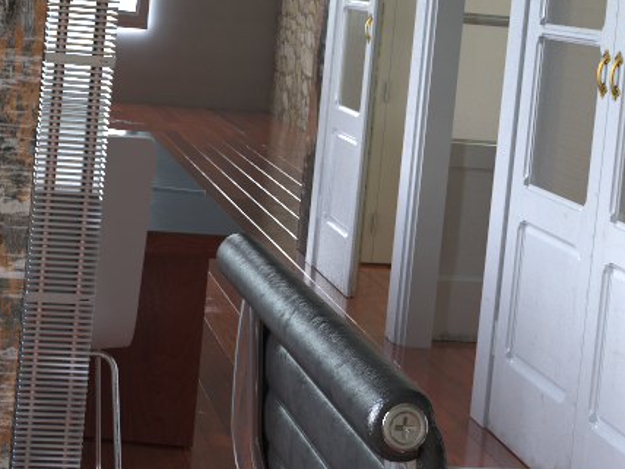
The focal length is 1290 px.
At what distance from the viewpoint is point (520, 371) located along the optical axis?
3.75 m

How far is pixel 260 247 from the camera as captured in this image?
1.08 meters

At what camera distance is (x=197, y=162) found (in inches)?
334

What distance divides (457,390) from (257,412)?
3190mm

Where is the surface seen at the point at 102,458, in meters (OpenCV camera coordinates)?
(-0.53, 0.56, 3.36)

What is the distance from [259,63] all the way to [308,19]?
1290mm

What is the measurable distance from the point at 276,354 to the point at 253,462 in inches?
4.6

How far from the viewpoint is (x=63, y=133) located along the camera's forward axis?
81.5 inches

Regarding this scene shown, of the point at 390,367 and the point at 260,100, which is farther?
the point at 260,100

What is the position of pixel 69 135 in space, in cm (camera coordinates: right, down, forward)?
(-39, -16, 207)

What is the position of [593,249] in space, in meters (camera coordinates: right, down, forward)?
(0.69, 0.03, 3.35)

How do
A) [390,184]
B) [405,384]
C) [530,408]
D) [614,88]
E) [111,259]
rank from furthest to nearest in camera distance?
[390,184] → [530,408] → [614,88] → [111,259] → [405,384]

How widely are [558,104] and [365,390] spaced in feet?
9.56

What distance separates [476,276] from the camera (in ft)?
15.9

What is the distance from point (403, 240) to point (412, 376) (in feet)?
1.69

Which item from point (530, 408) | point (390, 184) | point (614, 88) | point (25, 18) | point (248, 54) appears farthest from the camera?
point (248, 54)

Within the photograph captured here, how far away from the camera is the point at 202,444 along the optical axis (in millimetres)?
3541

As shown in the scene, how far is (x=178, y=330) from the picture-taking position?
3432 mm

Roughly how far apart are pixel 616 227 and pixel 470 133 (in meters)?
1.53

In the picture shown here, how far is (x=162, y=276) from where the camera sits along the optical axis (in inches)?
134

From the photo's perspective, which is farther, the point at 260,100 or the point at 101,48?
the point at 260,100

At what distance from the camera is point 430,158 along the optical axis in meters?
4.60

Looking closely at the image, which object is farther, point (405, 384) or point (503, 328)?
point (503, 328)
